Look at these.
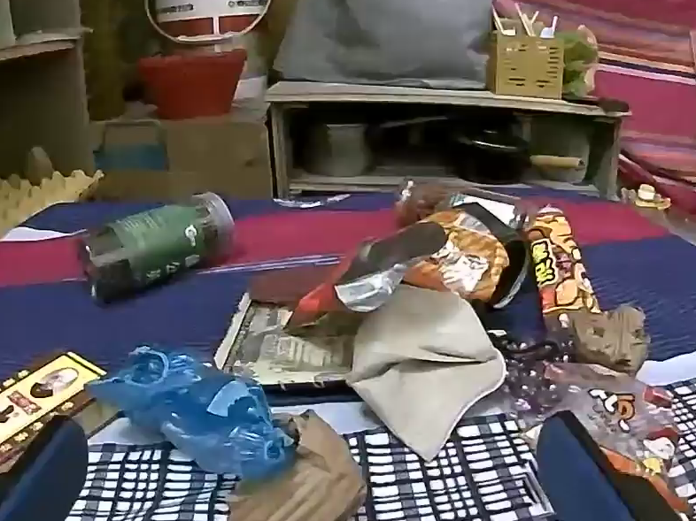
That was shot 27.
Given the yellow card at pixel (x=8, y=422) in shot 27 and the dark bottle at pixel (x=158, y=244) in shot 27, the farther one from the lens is the dark bottle.
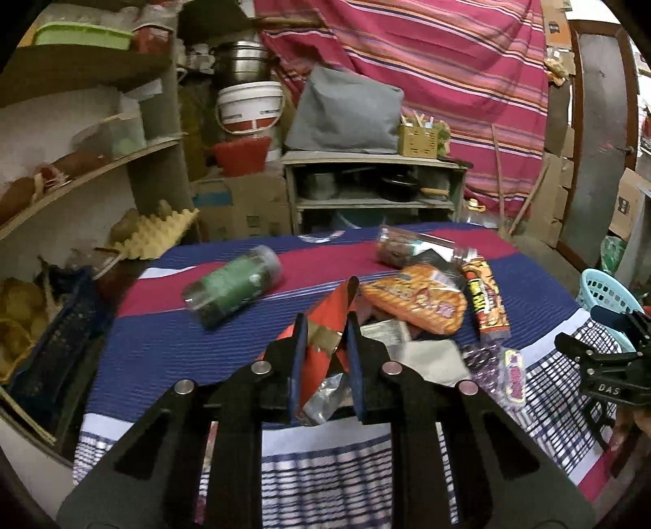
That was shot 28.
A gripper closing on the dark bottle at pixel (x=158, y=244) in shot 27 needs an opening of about 5.8 cm.
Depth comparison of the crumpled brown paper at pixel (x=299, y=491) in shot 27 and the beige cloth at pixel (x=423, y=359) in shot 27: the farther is the beige cloth.
